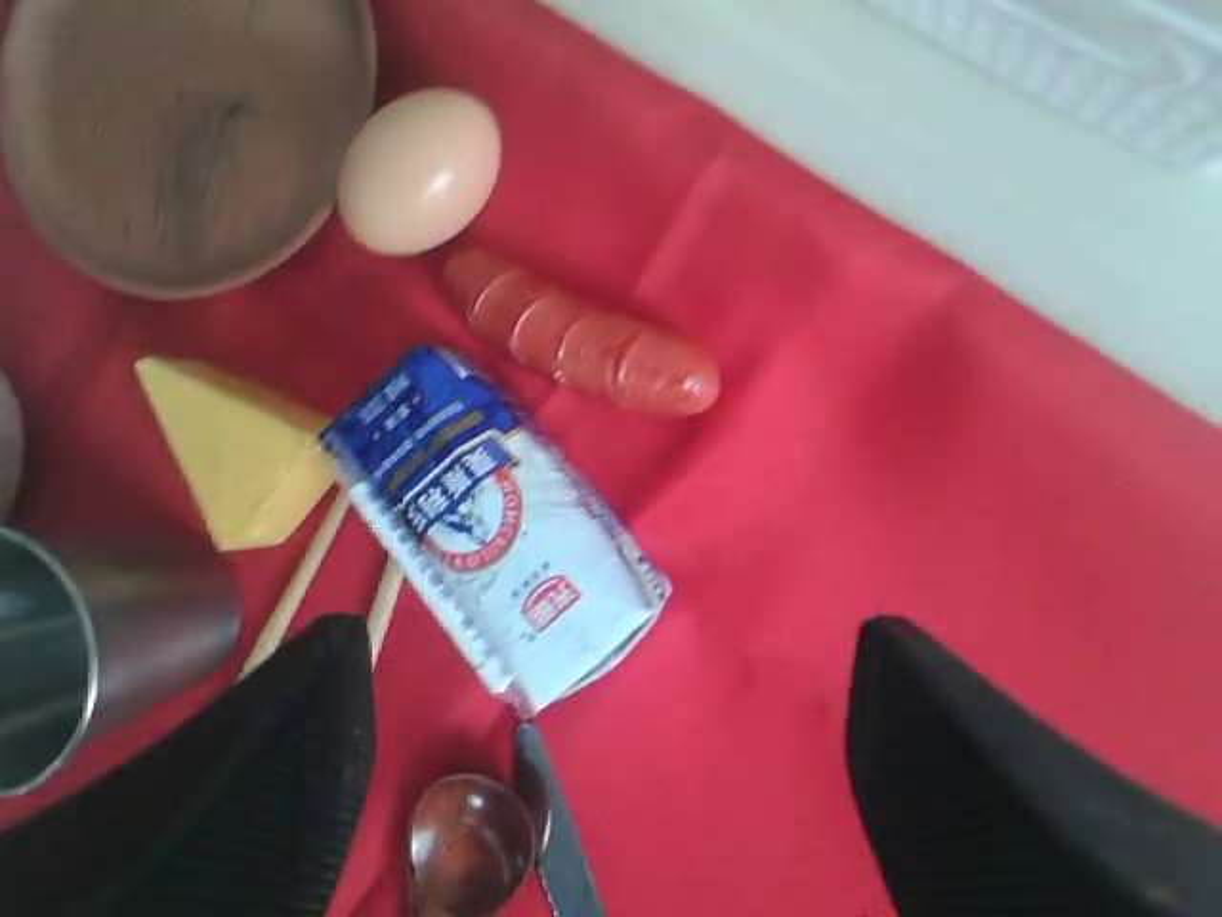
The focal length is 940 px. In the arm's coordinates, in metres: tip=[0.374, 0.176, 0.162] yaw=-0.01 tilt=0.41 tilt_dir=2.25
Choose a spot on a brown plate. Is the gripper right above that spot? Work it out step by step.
Brown plate: at (176, 132)
Where the gripper would land: (750, 508)
Gap right in the picture ≈ -0.203 m
Gap up in the picture ≈ 0.122 m
Picture right, in the arm's axes = (cos(yaw), sin(yaw)) = (cos(-0.01), sin(-0.01)) = (1.000, -0.010)
Picture up, in the arm's axes = (-sin(yaw), cos(yaw)) = (0.010, 1.000)
Move = gap right · picture right + gap up · picture up = -0.203 · (1.000, -0.010) + 0.122 · (0.010, 1.000) = (-0.202, 0.124) m
Goal = tip + move = (0.374, 0.176) + (-0.202, 0.124) = (0.172, 0.300) m
Length of the move = √((-0.202)² + 0.124²) = 0.237 m
Lined up (within 0.02 m)? 0.237 ≥ 0.02, so no
